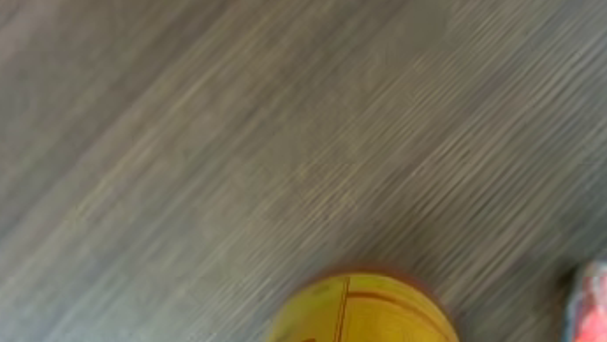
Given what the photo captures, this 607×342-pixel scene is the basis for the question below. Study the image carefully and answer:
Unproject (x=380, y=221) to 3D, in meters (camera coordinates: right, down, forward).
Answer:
(0.031, 0.020, 0.224)

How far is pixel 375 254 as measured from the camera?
0.222m

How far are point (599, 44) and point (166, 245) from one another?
19.1 cm

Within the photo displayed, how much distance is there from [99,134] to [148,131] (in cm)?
2.1

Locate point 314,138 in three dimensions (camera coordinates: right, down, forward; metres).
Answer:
(0.005, -0.013, 0.232)

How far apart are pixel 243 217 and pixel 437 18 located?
0.367 ft

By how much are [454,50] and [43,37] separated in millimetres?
173

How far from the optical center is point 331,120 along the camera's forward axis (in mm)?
231

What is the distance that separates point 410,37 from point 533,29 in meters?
0.049

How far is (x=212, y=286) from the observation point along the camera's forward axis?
23.1 cm

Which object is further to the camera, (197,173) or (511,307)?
(197,173)

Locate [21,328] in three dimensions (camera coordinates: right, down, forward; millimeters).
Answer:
(-115, 65, 241)

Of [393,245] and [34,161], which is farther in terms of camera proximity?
[34,161]

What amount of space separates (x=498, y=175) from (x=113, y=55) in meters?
0.166

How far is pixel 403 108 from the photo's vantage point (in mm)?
227

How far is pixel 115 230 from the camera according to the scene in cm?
24.0

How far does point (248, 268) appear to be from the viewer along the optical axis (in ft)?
0.753

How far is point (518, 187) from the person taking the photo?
217 mm

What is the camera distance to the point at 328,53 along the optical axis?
0.235m

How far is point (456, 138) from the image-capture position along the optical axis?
0.223 meters
